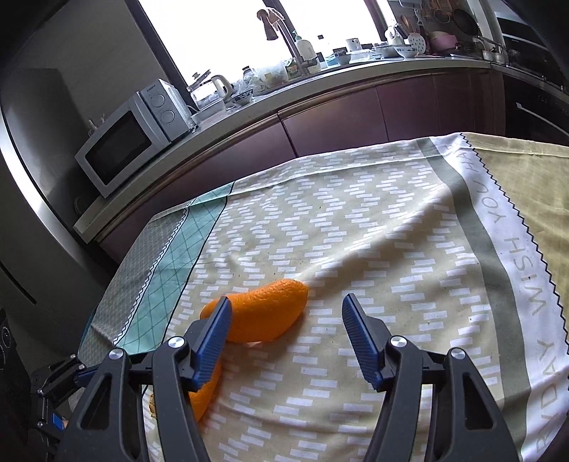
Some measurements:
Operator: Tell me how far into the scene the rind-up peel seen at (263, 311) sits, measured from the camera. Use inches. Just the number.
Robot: 5.3
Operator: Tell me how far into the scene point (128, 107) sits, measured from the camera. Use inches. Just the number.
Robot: 18.7
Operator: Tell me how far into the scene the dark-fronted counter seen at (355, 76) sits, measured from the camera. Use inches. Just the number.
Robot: 19.0
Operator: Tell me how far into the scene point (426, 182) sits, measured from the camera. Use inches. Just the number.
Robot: 7.1
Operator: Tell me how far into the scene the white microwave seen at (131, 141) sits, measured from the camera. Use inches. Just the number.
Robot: 22.1
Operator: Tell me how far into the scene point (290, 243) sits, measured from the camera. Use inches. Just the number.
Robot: 7.9
